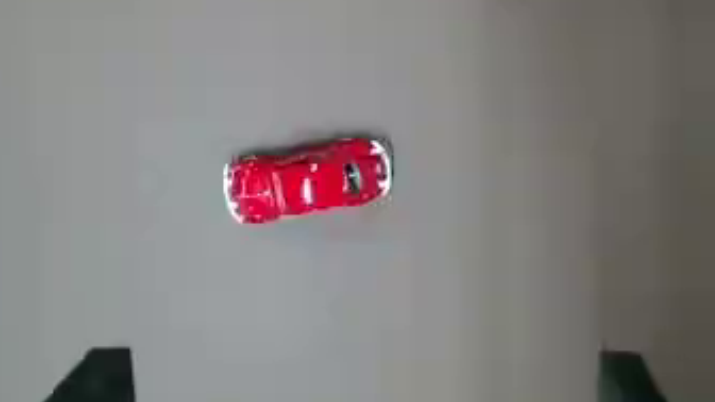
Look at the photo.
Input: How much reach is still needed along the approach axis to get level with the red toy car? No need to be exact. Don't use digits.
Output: forty centimetres
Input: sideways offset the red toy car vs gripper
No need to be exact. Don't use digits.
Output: left by five centimetres
